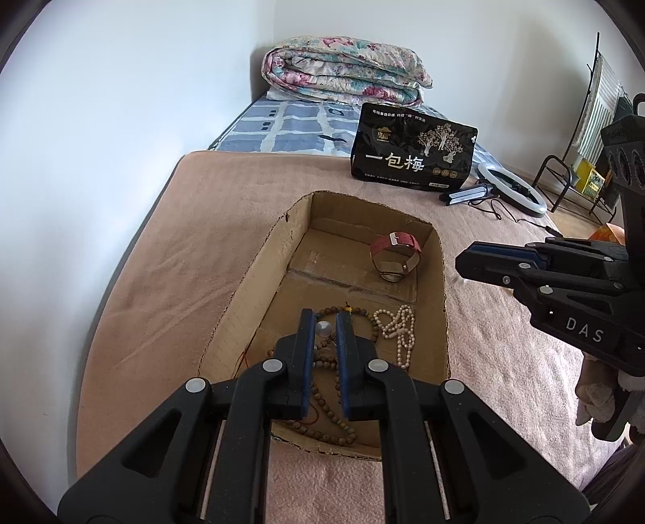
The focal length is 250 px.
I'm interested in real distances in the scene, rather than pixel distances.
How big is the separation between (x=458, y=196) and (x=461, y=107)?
1440 mm

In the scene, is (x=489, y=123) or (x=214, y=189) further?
(x=489, y=123)

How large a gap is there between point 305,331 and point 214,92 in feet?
2.252

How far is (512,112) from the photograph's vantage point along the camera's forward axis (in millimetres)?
1255

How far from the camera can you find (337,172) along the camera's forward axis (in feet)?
1.521

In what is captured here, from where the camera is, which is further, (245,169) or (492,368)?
(245,169)

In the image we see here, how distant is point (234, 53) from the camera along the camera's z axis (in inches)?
22.30

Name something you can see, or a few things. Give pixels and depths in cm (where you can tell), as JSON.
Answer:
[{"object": "clothes rack", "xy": [586, 99]}, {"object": "red-strapped watch", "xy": [397, 250], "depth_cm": 25.9}, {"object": "open cardboard box", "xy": [258, 266], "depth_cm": 22.3}, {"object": "folded quilt", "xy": [347, 73], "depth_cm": 83.8}, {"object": "pearl necklace", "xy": [399, 331]}, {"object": "black snack bag", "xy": [415, 157], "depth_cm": 41.1}]

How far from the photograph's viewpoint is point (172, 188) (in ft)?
1.222

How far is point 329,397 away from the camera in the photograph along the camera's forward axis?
190 millimetres

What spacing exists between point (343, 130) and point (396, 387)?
718mm

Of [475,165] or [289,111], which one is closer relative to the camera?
[475,165]

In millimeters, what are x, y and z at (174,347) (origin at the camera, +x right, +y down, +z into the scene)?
(-150, 94, 206)

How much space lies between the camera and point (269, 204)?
0.375 m

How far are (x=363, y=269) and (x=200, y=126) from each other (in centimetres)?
51.0

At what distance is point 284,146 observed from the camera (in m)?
0.555

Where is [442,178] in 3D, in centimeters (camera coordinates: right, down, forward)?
(23.6, -14.8, 43.5)

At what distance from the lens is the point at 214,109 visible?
0.546 meters
